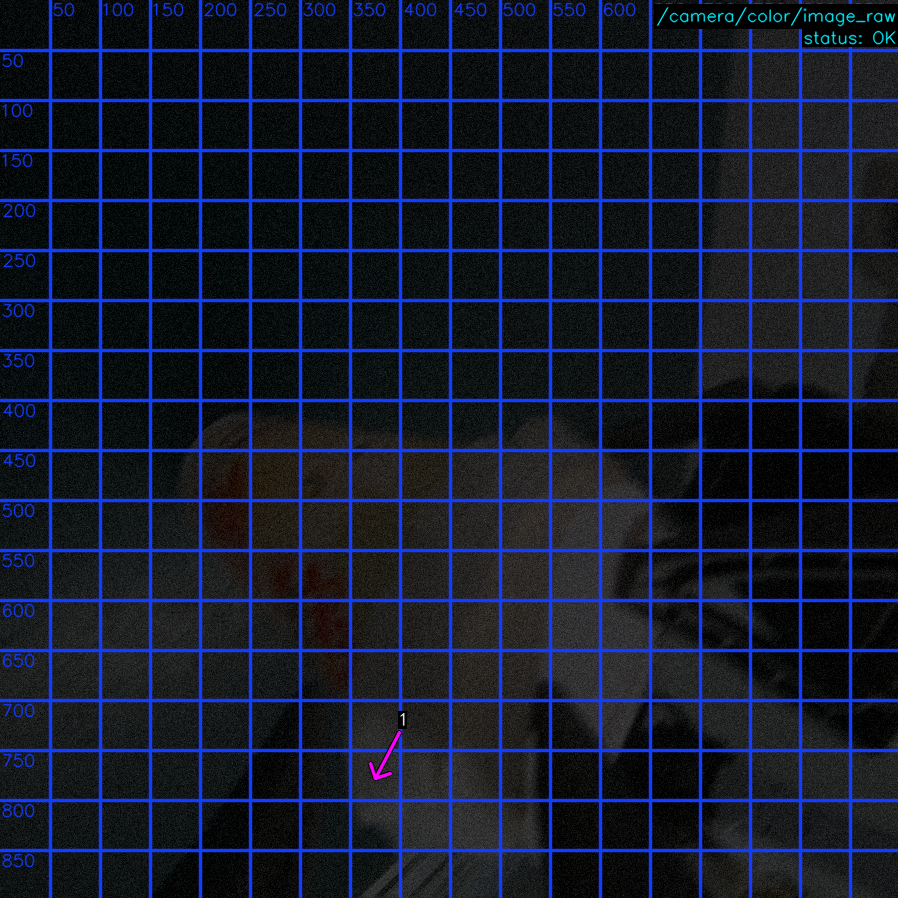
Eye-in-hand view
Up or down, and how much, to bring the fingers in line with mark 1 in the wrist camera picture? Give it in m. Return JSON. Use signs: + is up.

{"up_m": -0.012}

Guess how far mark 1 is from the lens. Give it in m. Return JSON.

{"result_m": 0.098}

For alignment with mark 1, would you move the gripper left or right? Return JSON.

{"result": "left"}

